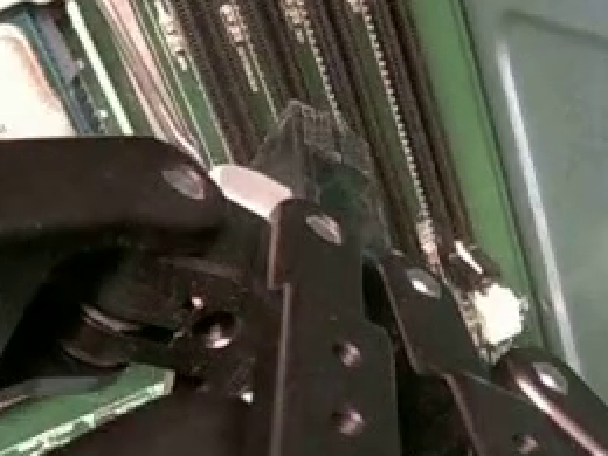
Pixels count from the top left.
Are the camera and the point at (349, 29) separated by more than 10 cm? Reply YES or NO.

YES

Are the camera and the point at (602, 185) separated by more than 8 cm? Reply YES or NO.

YES

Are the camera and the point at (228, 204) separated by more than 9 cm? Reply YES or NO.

YES

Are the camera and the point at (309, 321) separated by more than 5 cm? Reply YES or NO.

YES

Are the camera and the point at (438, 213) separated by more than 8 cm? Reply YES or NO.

YES

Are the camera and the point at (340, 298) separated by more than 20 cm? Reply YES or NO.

NO

